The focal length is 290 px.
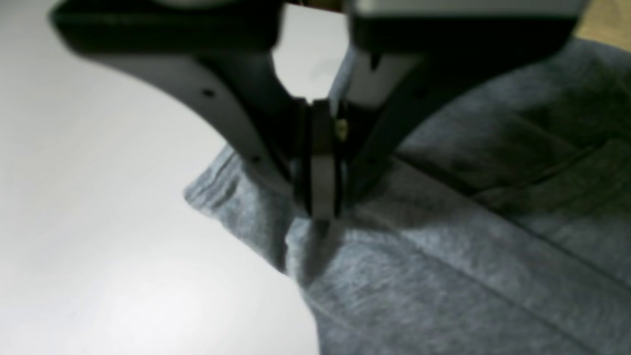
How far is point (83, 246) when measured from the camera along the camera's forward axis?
19.2 centimetres

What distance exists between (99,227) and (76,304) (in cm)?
4.8

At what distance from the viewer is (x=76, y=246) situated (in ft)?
0.63

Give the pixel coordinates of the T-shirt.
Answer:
(455, 264)

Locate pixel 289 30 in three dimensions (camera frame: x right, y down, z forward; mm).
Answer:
(-21, -122, 244)

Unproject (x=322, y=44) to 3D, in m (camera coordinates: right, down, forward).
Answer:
(0.006, -0.105, 0.231)

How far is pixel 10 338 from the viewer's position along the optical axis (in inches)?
6.65

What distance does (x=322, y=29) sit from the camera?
0.780 ft

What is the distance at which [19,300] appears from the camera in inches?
7.11

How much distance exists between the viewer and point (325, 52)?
8.95 inches

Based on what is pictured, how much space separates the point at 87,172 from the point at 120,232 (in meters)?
0.06

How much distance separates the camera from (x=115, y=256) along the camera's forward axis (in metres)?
0.19

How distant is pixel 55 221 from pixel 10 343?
78 millimetres

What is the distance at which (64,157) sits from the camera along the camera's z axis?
23.1 centimetres

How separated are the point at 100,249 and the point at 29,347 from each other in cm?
6.4

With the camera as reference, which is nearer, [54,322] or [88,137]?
[54,322]
